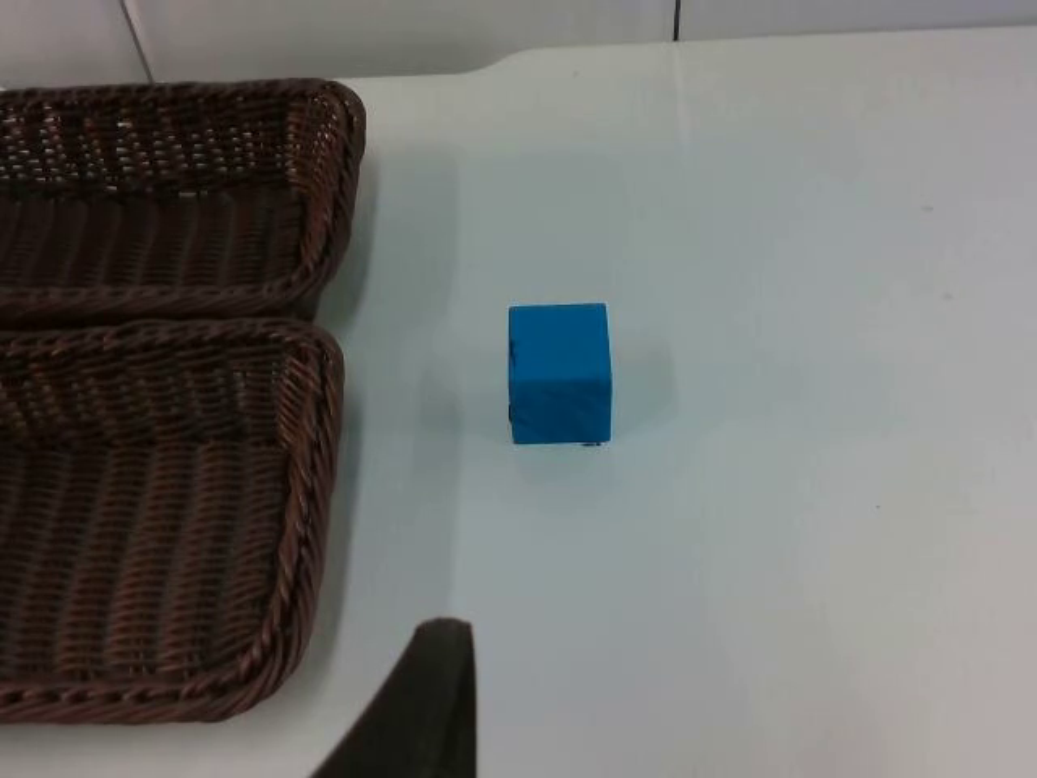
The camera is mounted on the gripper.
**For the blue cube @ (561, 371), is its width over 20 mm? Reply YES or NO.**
YES

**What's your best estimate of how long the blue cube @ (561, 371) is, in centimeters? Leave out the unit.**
6.7

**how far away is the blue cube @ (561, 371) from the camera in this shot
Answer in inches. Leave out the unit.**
17.8

